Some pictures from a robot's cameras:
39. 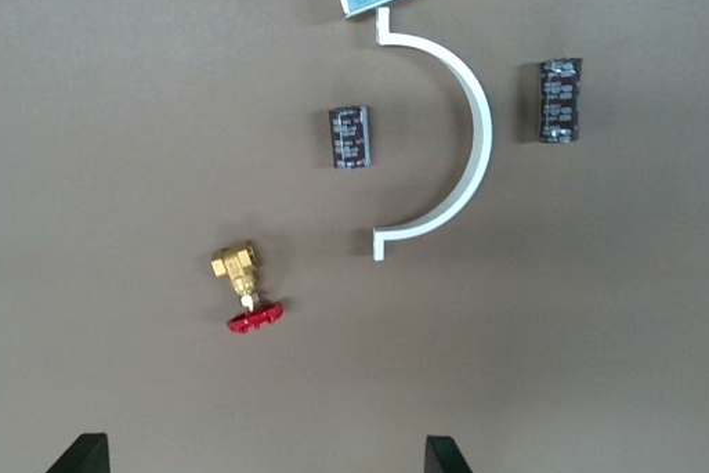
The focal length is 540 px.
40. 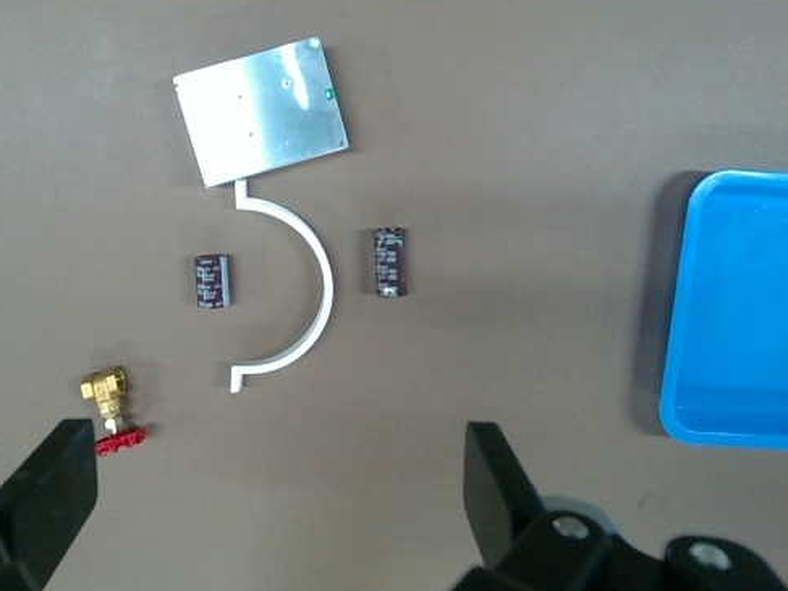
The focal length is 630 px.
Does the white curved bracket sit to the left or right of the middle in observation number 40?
Left.
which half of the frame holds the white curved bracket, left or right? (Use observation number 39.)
Right.
